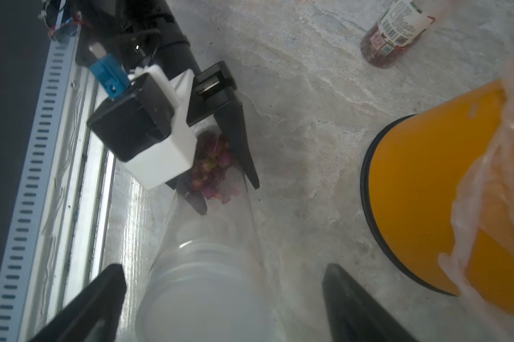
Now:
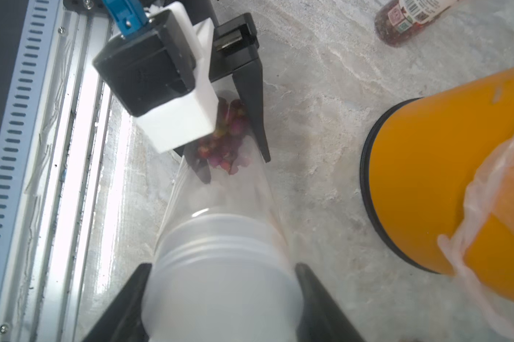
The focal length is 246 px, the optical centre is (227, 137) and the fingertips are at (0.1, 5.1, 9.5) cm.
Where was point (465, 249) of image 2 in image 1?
[464, 267]
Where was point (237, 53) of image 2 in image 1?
[216, 95]
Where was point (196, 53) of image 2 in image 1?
[174, 103]
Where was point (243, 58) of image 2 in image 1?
[221, 99]
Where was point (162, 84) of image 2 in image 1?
[143, 133]
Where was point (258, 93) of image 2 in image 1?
[240, 127]
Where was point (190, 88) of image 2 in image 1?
[167, 134]
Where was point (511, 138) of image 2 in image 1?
[484, 154]
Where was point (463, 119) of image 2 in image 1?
[445, 135]
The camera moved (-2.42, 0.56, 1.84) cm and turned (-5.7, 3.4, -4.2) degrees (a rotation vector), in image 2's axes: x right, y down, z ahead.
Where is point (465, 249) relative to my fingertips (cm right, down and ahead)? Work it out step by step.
In image 1: (464, 267)
Lens distortion: small
Without the rotation = (464, 267) rotated by (5.7, -3.4, 4.2) degrees = (419, 246)
Shift in x = 419 - 465 = -46 px
Pixels from centre = 419 - 227 = 192 px
Depth = (focal length × move right - pixels from centre × move ahead) / shift = (246 × (-2.42) - 192 × 1.84) / (-46) = (-595.32 - 353.28) / (-46) = -948.6 / (-46) = 20.6 cm
Right of the camera ≈ 20.1 cm
Down from the camera ≈ 8.7 cm
From the fingertips = (right, down, depth) - fingertips = (20.1, 8.7, 20.6) - (0.1, 5.1, 9.5) = (20.0, 3.6, 11.1) cm
If I closed now, would that point be between the fingertips? no
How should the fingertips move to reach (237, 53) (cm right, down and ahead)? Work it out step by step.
In image 1: (216, 95)
Lens distortion: small
Without the rotation = (216, 95) rotated by (5.7, -3.4, 4.2) degrees = (205, 68)
Shift in x = 205 - 237 = -32 px
Pixels from centre = 205 - 227 = -22 px
Depth = (focal length × move right - pixels from centre × move ahead) / shift = (246 × (-2.42) - (-22) × 1.84) / (-32) = (-595.32 - (-40.48)) / (-32) = -554.84 / (-32) = 17.3 cm
Right of the camera ≈ 0.7 cm
Down from the camera ≈ -5.5 cm
From the fingertips = (right, down, depth) - fingertips = (0.7, -5.5, 17.3) - (0.1, 5.1, 9.5) = (0.6, -10.6, 7.8) cm
If I closed now, would that point be between the fingertips? no
